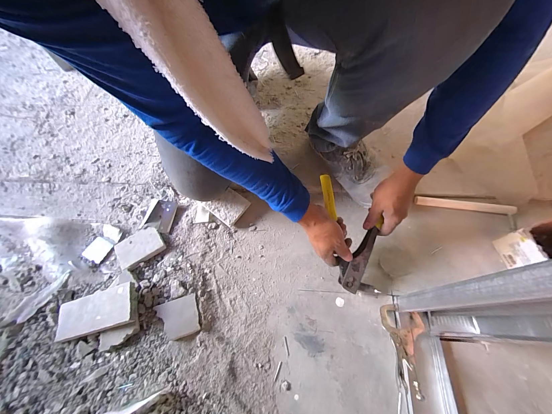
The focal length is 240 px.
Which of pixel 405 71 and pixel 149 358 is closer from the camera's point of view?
pixel 405 71

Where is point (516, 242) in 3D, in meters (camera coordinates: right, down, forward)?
(0.504, 0.074, 0.501)

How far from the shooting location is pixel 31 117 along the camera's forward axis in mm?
835

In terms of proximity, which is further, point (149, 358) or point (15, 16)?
point (149, 358)

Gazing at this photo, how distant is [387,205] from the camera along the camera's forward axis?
44.6 cm

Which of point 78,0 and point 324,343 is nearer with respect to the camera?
point 78,0

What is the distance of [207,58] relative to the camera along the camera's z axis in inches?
8.42

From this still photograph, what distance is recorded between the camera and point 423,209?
0.60 meters

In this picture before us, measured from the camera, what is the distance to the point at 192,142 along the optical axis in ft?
1.12

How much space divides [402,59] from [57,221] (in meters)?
0.81

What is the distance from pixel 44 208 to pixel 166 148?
457 mm

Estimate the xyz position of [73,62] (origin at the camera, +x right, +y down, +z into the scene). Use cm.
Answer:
(-19.1, -13.7, 22.5)

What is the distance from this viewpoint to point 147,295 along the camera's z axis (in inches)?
20.32

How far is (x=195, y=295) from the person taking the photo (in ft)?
1.71

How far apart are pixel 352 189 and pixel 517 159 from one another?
43.4cm

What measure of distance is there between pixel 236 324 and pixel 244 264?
0.13 metres

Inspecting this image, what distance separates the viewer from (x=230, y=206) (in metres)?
0.60

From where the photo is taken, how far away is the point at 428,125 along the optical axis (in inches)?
14.71

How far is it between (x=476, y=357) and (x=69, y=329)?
32.21 inches

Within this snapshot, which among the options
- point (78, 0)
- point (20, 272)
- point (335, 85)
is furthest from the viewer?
point (20, 272)

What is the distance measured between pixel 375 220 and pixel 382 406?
0.35 metres

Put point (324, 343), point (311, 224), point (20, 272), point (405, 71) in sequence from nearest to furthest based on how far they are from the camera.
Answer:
point (405, 71), point (311, 224), point (324, 343), point (20, 272)

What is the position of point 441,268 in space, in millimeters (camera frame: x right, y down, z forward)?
(376, 140, 543)
